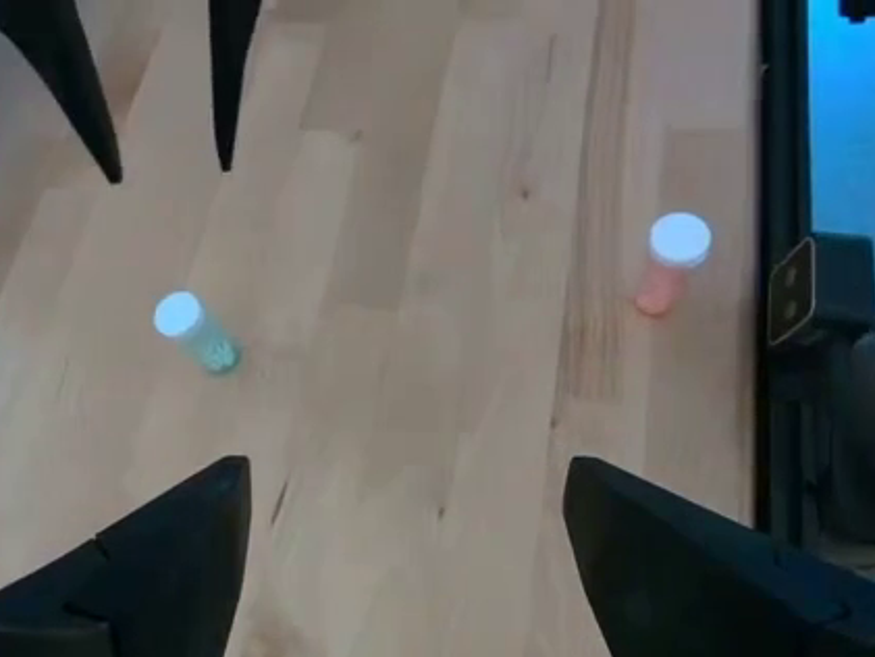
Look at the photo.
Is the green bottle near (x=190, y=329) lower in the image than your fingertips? No.
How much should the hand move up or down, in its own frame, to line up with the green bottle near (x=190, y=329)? The gripper should go 40 mm down.
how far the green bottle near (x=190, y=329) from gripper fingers That's about 265 mm.
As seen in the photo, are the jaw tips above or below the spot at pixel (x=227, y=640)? The jaw tips appear above the spot at pixel (x=227, y=640) in the photo.
